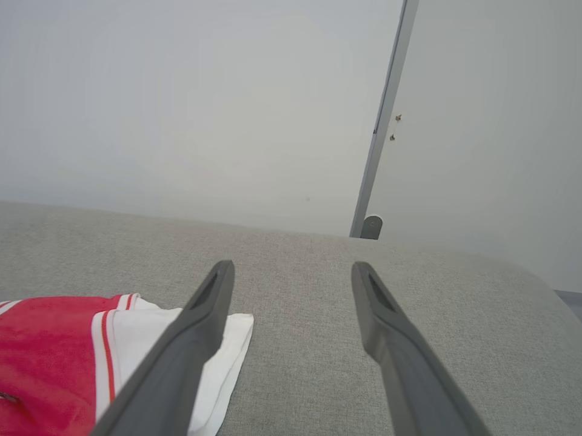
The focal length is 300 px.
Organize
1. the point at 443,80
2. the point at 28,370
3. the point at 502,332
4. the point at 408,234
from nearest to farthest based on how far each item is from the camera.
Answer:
the point at 28,370
the point at 502,332
the point at 443,80
the point at 408,234

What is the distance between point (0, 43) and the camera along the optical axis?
47.0 cm

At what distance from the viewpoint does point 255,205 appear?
2.041ft

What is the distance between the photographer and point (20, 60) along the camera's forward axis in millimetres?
485

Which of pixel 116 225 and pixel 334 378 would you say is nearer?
pixel 334 378

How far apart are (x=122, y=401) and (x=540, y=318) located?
17.17 inches

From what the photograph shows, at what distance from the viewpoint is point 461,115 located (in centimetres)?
52.9

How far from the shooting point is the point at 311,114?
0.51 meters

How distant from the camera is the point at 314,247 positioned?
0.40m

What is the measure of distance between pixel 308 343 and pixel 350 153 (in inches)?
14.56

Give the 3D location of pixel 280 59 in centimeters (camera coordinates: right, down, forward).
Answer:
(-1.6, -24.9, 46.3)

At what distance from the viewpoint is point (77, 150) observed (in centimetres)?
57.3

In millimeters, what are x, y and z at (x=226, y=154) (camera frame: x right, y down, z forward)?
(-123, -122, 564)

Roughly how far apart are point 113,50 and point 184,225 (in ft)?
1.06

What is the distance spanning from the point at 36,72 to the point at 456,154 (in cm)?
77.9

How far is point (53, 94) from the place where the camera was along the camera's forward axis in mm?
513

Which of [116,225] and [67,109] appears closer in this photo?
[116,225]
